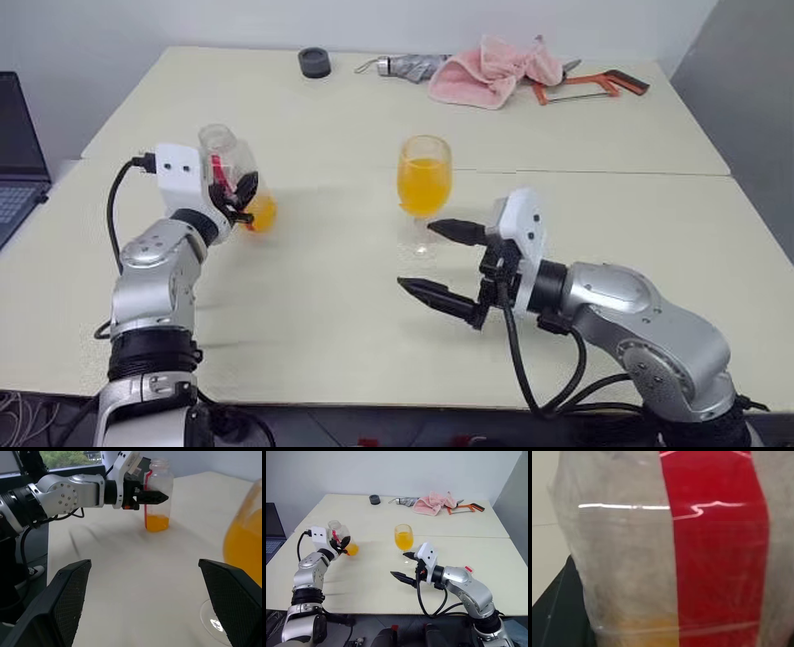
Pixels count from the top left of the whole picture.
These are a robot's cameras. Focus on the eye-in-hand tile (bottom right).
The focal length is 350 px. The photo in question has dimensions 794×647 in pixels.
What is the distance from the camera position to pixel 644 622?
2.30 inches

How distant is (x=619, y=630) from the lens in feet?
0.199

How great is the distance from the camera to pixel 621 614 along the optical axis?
59mm

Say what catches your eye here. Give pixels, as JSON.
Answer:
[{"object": "bottle", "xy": [713, 522]}]

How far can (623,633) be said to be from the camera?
61 millimetres
